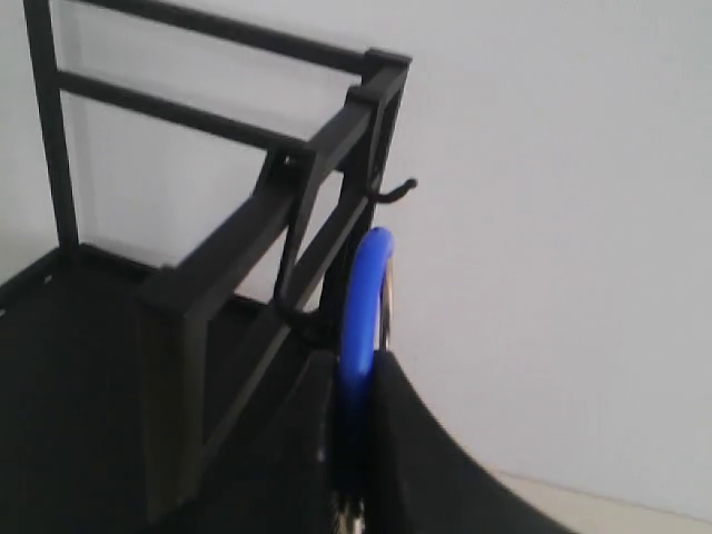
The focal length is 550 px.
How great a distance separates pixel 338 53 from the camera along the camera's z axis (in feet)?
0.961

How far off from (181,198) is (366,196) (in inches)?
7.51

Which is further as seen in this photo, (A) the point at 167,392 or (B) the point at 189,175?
(B) the point at 189,175

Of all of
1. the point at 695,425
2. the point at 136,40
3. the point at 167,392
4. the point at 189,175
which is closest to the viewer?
the point at 167,392

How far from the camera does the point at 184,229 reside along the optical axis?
423 millimetres

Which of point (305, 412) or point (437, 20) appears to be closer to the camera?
point (305, 412)

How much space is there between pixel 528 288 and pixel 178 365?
0.337 metres

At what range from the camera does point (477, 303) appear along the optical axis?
421 millimetres

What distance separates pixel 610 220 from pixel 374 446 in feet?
1.075

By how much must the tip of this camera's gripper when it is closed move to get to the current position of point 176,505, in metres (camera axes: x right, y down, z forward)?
(-0.044, 0.034, 0.019)

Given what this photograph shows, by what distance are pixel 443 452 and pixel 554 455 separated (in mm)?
488

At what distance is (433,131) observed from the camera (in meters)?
0.349

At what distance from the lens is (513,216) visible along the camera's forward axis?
37.4 centimetres

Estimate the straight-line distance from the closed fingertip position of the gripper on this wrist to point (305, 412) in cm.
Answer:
3.3

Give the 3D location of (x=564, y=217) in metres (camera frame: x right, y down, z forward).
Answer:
(0.140, -0.017, 0.368)

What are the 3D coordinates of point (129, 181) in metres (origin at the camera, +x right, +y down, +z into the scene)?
(-0.165, -0.045, 0.406)

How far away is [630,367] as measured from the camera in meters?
0.432

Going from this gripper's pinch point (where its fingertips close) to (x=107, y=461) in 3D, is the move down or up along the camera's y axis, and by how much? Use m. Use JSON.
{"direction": "down", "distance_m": 0.085}

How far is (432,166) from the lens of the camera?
1.190 ft

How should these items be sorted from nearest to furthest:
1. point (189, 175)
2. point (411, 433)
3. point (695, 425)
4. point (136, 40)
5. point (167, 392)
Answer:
point (411, 433)
point (167, 392)
point (136, 40)
point (189, 175)
point (695, 425)

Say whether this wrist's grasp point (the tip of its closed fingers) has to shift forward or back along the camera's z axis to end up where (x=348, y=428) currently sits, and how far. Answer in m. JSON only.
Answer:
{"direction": "back", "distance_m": 0.022}

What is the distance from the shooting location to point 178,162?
0.390m

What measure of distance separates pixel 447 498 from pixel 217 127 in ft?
1.019

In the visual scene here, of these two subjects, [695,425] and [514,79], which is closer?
[514,79]

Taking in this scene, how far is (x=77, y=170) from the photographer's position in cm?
40.7

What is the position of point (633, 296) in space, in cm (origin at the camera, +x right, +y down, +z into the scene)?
(19.9, 3.8, 39.4)

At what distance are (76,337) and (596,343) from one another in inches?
14.74
